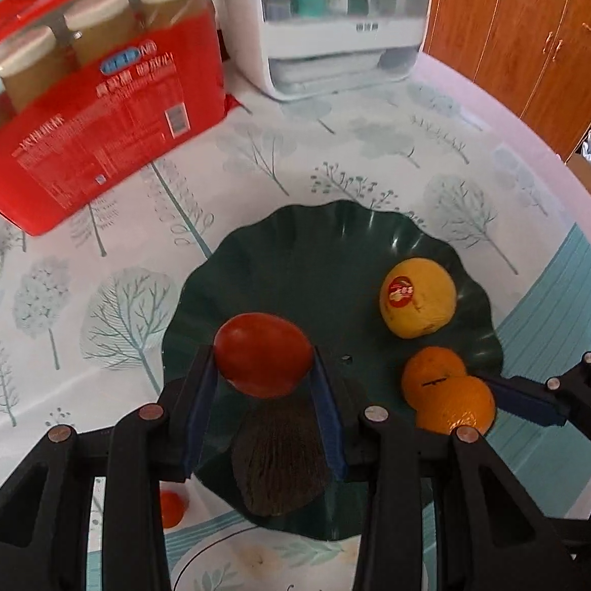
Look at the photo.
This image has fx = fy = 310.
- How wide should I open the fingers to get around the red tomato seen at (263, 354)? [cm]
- 3.5 cm.
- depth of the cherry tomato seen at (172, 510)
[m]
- 0.157 m.
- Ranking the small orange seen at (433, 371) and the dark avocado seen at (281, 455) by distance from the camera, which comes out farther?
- The small orange.
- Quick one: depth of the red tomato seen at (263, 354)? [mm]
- 105 mm.
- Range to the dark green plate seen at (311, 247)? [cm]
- 23.4 cm.
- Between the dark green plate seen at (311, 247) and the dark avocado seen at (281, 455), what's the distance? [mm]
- 150 mm.
